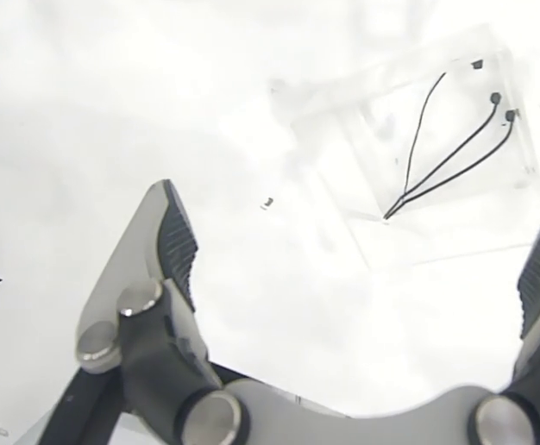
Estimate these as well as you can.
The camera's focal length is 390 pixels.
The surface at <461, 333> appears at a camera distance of twenty-six centimetres.
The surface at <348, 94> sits nineteen centimetres from the camera.
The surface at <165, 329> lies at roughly eight centimetres from the camera.
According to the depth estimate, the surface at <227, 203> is twenty-seven centimetres from the camera.
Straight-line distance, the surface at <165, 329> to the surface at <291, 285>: twenty-one centimetres.
